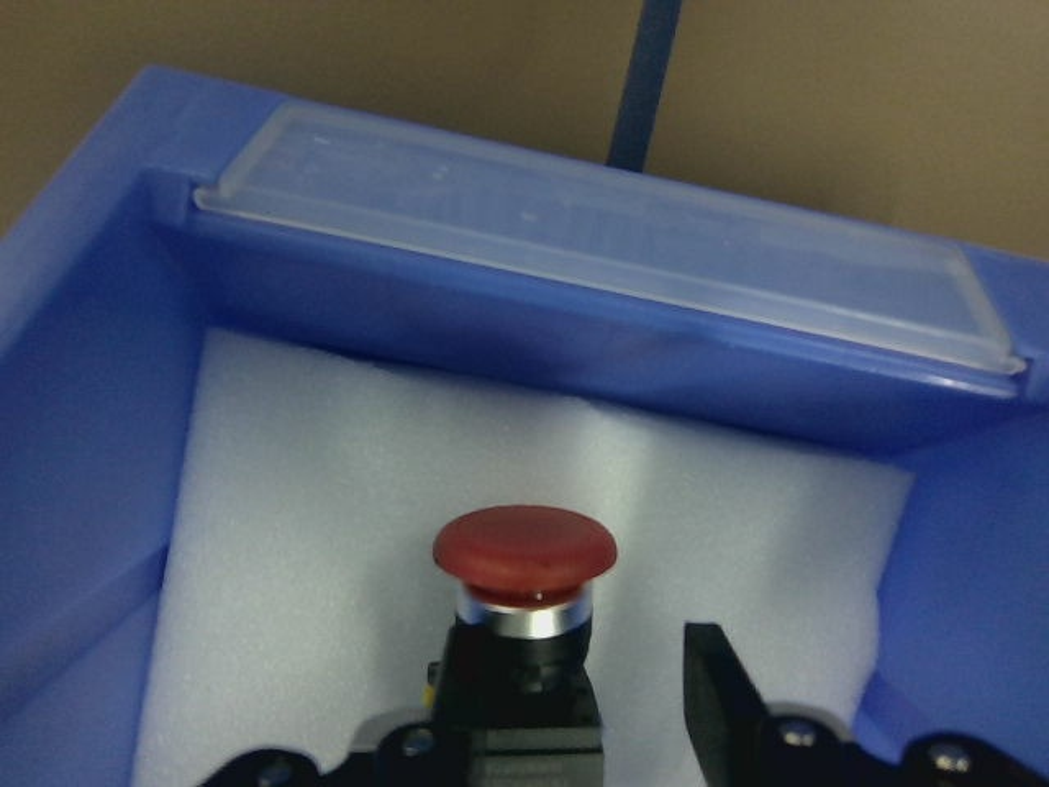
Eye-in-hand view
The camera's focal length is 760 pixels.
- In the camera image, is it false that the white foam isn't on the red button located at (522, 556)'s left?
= yes
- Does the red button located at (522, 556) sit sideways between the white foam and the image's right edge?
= yes
